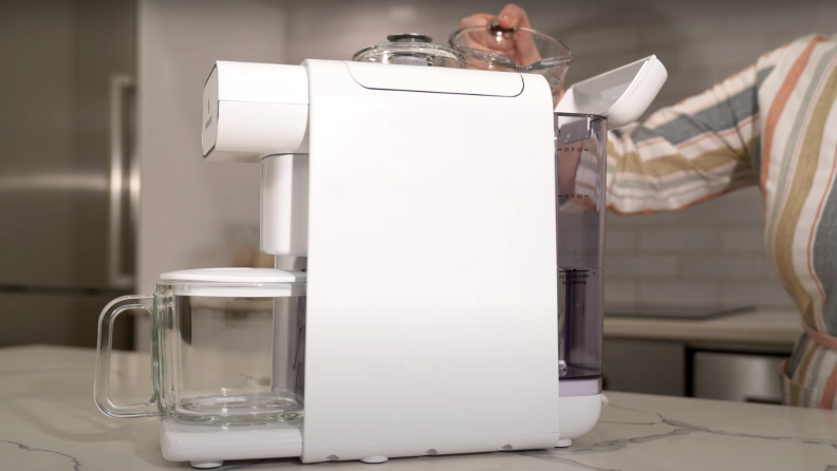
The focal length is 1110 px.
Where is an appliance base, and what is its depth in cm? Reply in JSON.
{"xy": [290, 435], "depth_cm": 81.1}
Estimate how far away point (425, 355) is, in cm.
82.5
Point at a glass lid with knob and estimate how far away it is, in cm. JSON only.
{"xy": [514, 52], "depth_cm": 106.5}
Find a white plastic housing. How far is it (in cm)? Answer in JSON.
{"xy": [408, 253], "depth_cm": 82.3}
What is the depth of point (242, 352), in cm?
80.7
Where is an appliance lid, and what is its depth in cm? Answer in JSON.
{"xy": [236, 276], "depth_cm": 79.9}
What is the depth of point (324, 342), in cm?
80.4
